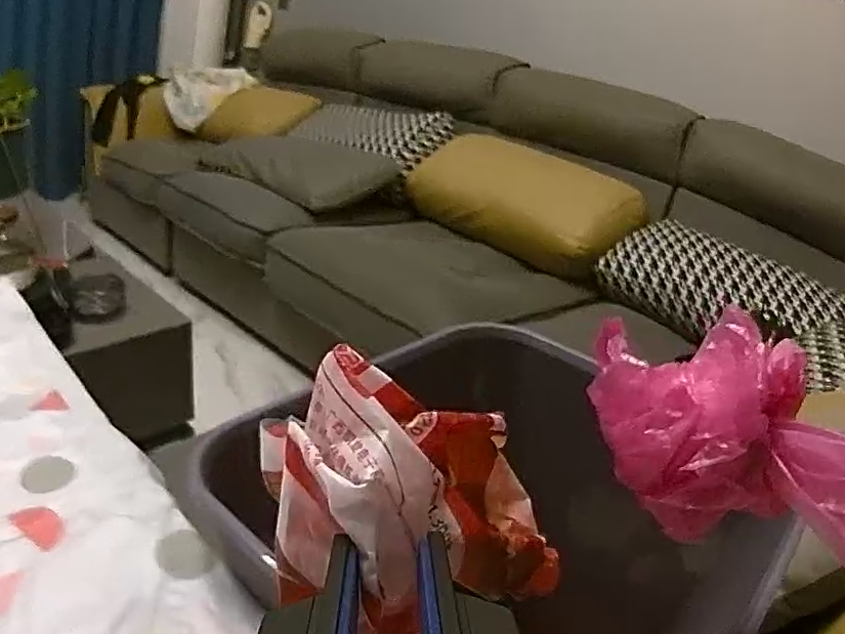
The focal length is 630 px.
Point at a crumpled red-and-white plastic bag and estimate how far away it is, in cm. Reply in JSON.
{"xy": [397, 467], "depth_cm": 11.6}
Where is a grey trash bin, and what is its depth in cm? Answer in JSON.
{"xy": [234, 467], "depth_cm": 27.5}
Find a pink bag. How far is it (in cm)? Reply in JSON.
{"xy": [705, 426], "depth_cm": 13.7}
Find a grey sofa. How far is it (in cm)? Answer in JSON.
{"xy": [441, 240], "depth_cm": 158.9}
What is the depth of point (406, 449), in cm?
11.7
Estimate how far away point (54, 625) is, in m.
0.221
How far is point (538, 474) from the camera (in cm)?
38.5
